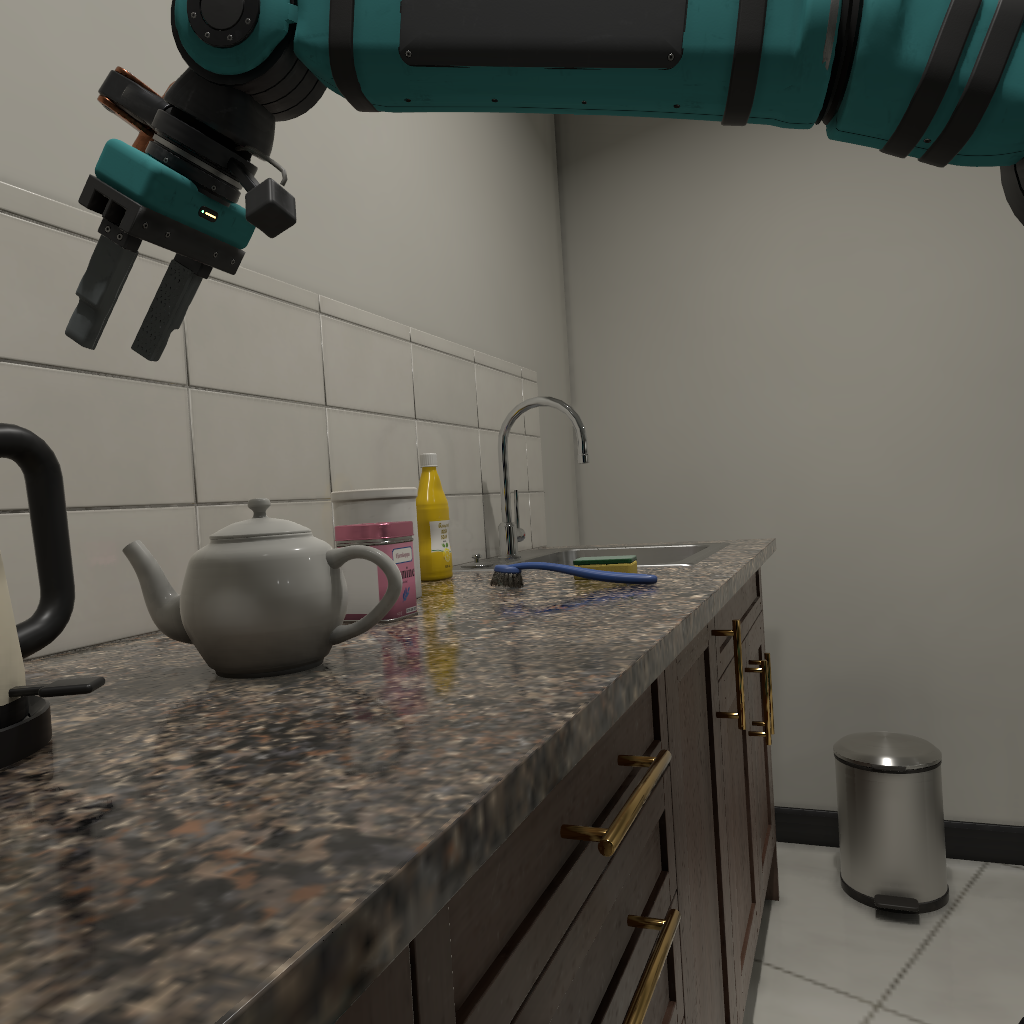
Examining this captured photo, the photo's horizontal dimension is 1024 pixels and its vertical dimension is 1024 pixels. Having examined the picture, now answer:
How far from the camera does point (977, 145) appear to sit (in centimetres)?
46.7

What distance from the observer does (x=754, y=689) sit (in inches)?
72.55

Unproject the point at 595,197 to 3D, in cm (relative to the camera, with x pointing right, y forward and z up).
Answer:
(26.0, 252.6, 97.8)

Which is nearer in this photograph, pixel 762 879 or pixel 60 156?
pixel 60 156

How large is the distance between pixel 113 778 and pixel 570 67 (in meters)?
0.479

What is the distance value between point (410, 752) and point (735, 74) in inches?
16.84

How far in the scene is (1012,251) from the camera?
2.115 m

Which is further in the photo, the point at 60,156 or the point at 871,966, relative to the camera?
the point at 871,966

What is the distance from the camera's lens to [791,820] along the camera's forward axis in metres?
2.359

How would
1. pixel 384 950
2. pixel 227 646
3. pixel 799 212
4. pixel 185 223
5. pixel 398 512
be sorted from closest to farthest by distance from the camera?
1. pixel 384 950
2. pixel 185 223
3. pixel 227 646
4. pixel 398 512
5. pixel 799 212

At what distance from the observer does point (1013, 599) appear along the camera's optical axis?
2.142 m

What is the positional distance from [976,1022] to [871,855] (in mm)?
450

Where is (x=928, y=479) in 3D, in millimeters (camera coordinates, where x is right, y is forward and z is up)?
(1132, 2207, 88)

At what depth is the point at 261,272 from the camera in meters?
1.206

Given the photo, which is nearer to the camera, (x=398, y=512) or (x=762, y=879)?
(x=398, y=512)

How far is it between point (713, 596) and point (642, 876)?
1.182ft

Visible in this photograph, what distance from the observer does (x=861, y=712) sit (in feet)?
7.517

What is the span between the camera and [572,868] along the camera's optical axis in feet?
1.969

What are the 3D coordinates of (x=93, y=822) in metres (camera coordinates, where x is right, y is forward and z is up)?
(-0.189, 0.367, -0.140)

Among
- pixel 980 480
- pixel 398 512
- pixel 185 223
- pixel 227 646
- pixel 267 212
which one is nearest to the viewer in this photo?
pixel 267 212

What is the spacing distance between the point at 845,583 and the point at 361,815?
218.7 centimetres

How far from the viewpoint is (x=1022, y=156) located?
484mm

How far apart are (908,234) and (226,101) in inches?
84.95
